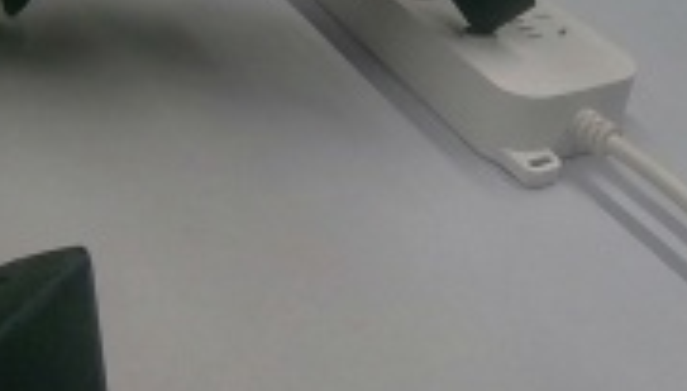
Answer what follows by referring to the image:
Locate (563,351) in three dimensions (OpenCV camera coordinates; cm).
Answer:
(6.3, 4.5, 23.2)

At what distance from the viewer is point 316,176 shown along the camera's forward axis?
0.940 ft

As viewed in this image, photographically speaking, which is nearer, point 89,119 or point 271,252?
point 271,252

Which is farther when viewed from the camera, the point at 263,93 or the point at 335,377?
the point at 263,93

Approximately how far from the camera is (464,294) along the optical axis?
0.247 meters

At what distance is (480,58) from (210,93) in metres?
0.103

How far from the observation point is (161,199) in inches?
10.58

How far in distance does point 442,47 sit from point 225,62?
0.293 feet

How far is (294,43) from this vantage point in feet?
1.180

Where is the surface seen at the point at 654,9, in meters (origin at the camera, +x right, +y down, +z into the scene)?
(0.167, -0.100, 0.434)

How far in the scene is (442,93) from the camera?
12.46 inches

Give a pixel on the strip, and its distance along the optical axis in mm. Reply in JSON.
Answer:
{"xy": [449, 36], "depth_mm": 314}

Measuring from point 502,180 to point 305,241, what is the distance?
0.080 meters

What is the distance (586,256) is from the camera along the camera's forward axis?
0.873ft

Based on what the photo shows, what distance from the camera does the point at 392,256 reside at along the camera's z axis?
25.7cm

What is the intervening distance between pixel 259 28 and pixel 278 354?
0.610 ft

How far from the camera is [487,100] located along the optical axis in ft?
0.962
